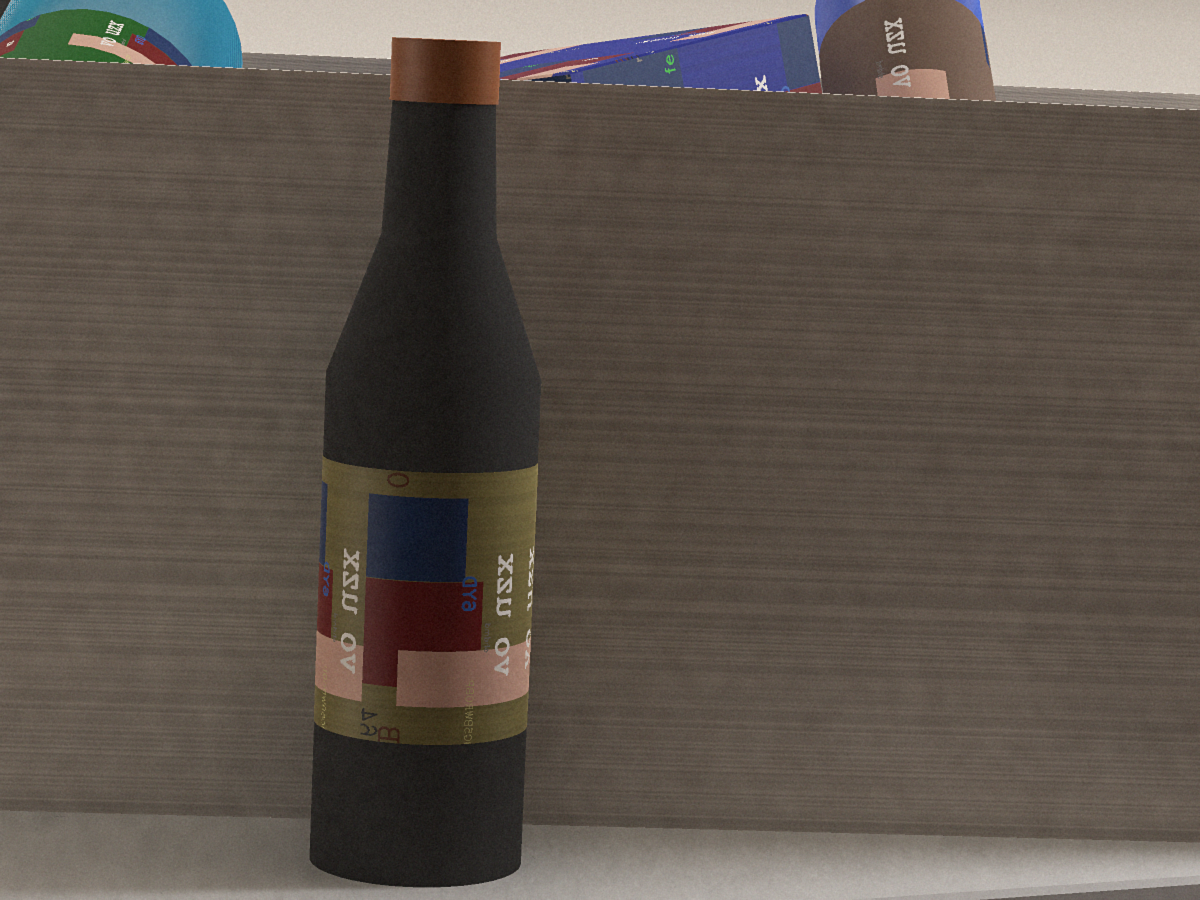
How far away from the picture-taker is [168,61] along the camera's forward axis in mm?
1087

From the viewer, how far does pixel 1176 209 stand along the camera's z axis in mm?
964

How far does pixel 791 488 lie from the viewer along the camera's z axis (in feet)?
3.171

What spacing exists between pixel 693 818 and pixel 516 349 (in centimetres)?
16.8

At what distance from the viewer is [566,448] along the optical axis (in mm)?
960

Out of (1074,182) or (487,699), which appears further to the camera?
(1074,182)

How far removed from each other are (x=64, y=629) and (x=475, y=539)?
14.3 cm

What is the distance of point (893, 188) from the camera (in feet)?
3.140

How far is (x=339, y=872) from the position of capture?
90.5 cm

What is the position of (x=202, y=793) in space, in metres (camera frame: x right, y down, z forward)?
(-0.117, 0.101, 0.966)

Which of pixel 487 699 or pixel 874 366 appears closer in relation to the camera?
pixel 487 699

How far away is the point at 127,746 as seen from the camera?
3.159ft

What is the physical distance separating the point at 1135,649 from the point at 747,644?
0.117 meters

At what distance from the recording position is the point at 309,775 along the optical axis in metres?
0.968

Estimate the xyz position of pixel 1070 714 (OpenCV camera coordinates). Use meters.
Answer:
(0.141, 0.079, 0.981)

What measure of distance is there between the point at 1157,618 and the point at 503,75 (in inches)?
11.07

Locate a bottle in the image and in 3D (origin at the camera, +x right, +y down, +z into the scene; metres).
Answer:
(428, 511), at (-0.046, 0.017, 0.885)
